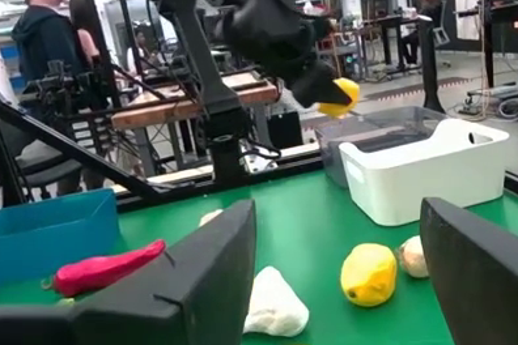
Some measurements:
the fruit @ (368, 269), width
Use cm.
around 4.9 cm

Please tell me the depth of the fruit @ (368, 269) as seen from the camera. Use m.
around 0.384 m

